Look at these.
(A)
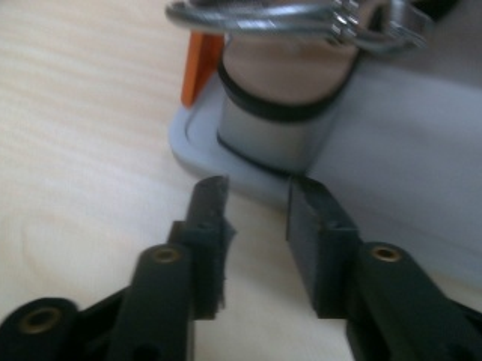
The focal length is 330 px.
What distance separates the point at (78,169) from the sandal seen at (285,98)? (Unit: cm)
Somewhere around 12.4 centimetres.

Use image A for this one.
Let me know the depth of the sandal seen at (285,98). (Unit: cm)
It's about 12.0 centimetres away.

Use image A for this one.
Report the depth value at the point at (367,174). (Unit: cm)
I'd estimate 16.2 centimetres.

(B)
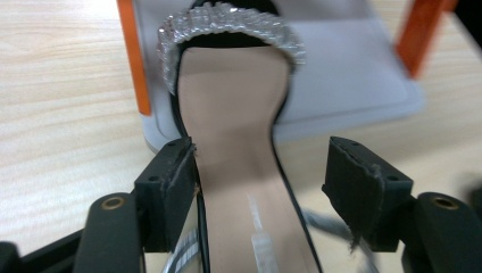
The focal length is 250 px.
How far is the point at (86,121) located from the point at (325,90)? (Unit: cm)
Somewhere around 17.6 centimetres.

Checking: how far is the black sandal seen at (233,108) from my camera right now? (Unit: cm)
About 15.0 centimetres.

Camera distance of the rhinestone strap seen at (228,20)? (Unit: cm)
I'd say 13.7 centimetres.

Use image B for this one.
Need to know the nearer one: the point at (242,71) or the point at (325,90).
The point at (242,71) is nearer.

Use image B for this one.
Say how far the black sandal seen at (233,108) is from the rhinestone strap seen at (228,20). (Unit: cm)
It's about 5.0 centimetres.

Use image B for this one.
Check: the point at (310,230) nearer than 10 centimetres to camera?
no

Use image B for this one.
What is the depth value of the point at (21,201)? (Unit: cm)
I'd say 13.5 centimetres.

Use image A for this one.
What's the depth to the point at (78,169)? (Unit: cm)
17.9 centimetres or so.

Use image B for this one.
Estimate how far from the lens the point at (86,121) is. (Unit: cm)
Depth: 15.9 centimetres.

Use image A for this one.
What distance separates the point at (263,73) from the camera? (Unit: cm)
About 12.4 centimetres.

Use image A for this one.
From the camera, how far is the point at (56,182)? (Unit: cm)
The depth is 17.5 centimetres.

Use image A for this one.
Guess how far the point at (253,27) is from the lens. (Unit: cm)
Estimated at 10.0 centimetres.

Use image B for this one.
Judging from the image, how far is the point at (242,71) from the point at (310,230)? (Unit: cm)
11.4 centimetres

